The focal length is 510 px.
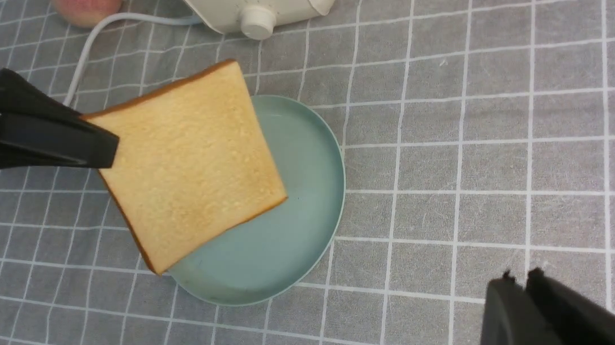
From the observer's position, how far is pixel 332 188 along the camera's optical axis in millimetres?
418

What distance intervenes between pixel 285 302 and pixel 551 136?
237 mm

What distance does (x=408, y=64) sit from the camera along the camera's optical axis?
1.436 ft

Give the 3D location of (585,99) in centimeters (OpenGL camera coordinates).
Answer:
(19.8, 5.2, -36.6)

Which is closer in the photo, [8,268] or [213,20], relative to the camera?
[213,20]

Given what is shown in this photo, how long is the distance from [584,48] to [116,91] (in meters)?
0.458

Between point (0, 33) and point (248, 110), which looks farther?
point (0, 33)

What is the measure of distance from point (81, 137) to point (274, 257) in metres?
0.181

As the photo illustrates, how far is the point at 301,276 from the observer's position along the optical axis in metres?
0.394

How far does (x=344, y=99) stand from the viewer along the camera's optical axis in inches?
17.76

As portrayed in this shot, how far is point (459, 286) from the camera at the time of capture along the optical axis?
36.0 cm

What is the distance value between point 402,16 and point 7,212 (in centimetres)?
48.3

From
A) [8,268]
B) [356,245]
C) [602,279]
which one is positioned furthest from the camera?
[8,268]

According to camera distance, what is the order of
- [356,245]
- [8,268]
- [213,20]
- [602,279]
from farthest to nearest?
[8,268] → [213,20] → [356,245] → [602,279]

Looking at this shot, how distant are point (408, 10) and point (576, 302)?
0.397 m

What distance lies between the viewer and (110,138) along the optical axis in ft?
1.053

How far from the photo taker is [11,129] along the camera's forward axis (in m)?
0.292

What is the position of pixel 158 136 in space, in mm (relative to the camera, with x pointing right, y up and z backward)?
(-97, 23, -341)

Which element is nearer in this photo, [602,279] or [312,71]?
[602,279]

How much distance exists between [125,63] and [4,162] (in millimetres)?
312

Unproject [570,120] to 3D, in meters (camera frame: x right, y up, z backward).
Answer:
(0.187, 0.037, -0.366)

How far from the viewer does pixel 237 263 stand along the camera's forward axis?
0.438 m

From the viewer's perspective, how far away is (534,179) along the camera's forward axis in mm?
363
